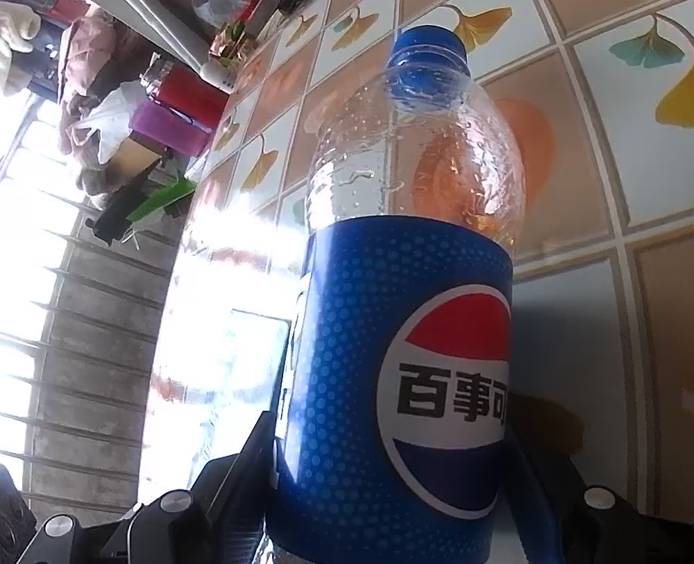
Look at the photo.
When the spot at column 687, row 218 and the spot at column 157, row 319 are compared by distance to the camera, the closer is the spot at column 687, row 218.
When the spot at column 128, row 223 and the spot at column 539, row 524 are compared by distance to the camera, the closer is the spot at column 539, row 524.
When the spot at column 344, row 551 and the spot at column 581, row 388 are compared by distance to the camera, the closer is the spot at column 344, row 551.
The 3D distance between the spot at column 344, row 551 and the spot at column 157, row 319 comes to 192.8 centimetres.
